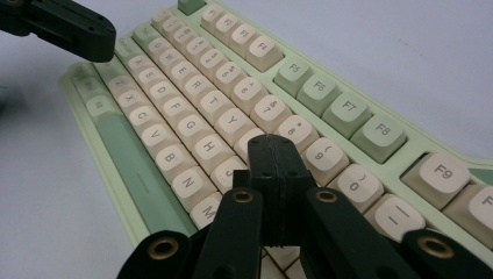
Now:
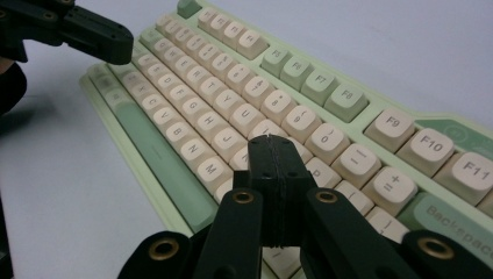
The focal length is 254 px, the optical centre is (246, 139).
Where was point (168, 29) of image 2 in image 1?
[165, 27]
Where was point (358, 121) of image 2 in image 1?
[393, 162]
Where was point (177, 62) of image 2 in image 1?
[174, 67]
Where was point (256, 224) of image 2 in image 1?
on the gripper
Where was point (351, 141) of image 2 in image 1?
[385, 188]
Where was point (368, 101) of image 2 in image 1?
[406, 138]
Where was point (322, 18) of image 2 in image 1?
[342, 25]
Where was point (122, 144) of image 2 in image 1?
[102, 166]
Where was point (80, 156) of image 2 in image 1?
[54, 171]
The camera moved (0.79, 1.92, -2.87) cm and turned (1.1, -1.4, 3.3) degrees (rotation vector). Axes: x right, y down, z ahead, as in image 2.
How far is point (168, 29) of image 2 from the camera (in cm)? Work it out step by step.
Match in image 1: (165, 27)
Lens distortion: small
Corrected for the turn = (165, 27) rotated by (-1.1, 1.4, -3.3) degrees = (166, 38)
Parallax in y = 38 - 29 = 9 px, too small to triangulate
Estimated depth ≈ 22.5 cm
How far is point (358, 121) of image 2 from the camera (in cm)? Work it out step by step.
Match in image 1: (393, 162)
Lens distortion: small
Corrected for the turn = (393, 162) rotated by (-1.1, 1.4, -3.3) degrees = (403, 158)
Parallax in x = 403 - 358 = 45 px
Pixels from centre = 403 - 246 = 157 px
Depth = (focal length × move right - pixels from centre × move ahead) / parallax = (254 × 0.79 - 157 × (-2.87)) / 45 = (200.66 - (-450.59)) / 45 = 651.25 / 45 = 14.5 cm
